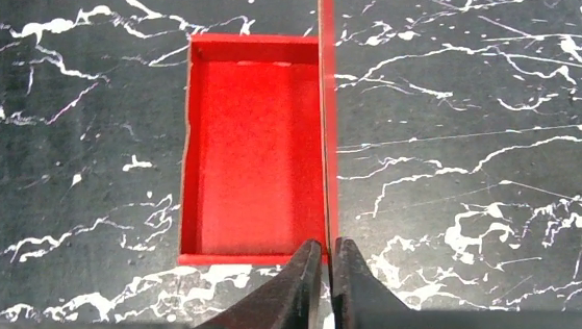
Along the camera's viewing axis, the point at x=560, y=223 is 26 cm out.
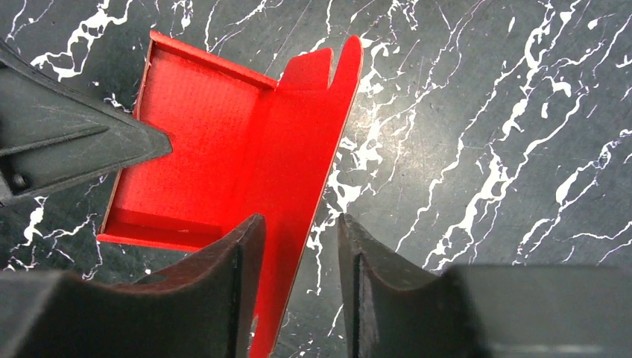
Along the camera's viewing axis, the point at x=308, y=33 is 23 cm out.
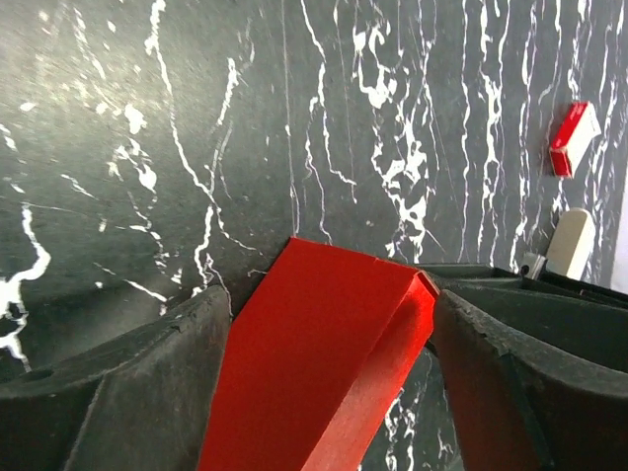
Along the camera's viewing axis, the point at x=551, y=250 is 43 cm out.
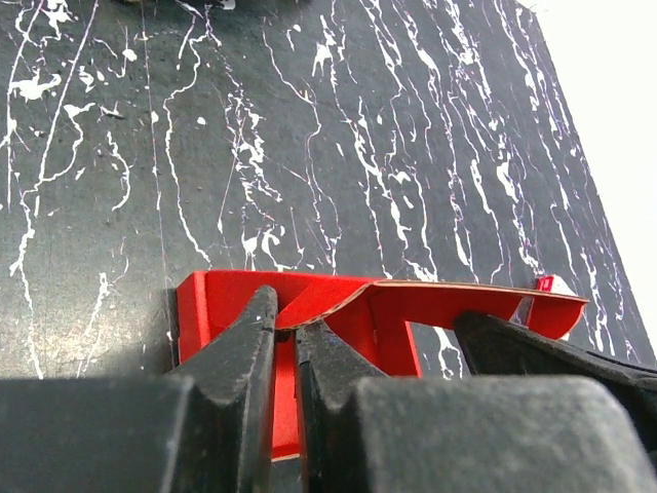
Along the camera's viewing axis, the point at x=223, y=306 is 18 cm out.
